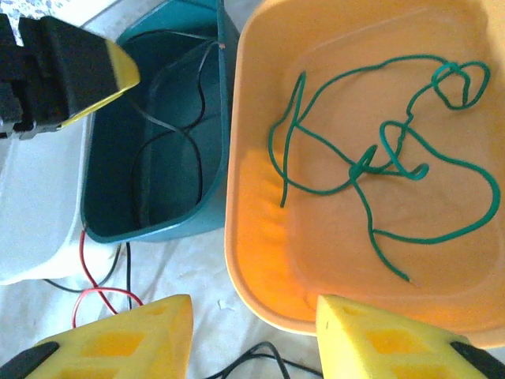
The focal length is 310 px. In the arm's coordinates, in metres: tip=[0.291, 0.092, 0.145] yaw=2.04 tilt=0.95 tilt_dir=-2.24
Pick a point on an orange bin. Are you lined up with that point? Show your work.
Orange bin: at (293, 253)
Spot straight below the gripper: (358, 312)
Gap right in the image ≈ -0.040 m
Gap up in the image ≈ 0.042 m
Image right, in the arm's axes = (cos(yaw), sin(yaw)) = (cos(2.04), sin(2.04)) = (-0.452, 0.892)
Image up, in the arm's axes = (-sin(yaw), cos(yaw)) = (-0.892, -0.452)
Move = gap right * image right + gap up * image up = -0.040 * (-0.452, 0.892) + 0.042 * (-0.892, -0.452) = (-0.019, -0.055) m
Target = tip + move = (0.291, 0.092) + (-0.019, -0.055) = (0.272, 0.037) m
Length of the move = sqrt((-0.019)^2 + (-0.055)^2) = 0.058 m
Lined up (within 0.02 m)? 0.058 >= 0.02, so no
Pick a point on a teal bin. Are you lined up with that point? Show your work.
Teal bin: at (147, 204)
Spot straight below the gripper: (358, 312)
Gap right in the image ≈ -0.203 m
Gap up in the image ≈ 0.110 m
Image right, in the arm's axes = (cos(yaw), sin(yaw)) = (cos(2.04), sin(2.04)) = (-0.452, 0.892)
Image up, in the arm's axes = (-sin(yaw), cos(yaw)) = (-0.892, -0.452)
Move = gap right * image right + gap up * image up = -0.203 * (-0.452, 0.892) + 0.110 * (-0.892, -0.452) = (-0.006, -0.231) m
Target = tip + move = (0.291, 0.092) + (-0.006, -0.231) = (0.285, -0.139) m
Length of the move = sqrt((-0.006)^2 + (-0.231)^2) = 0.231 m
Lined up (within 0.02 m)? 0.231 >= 0.02, so no
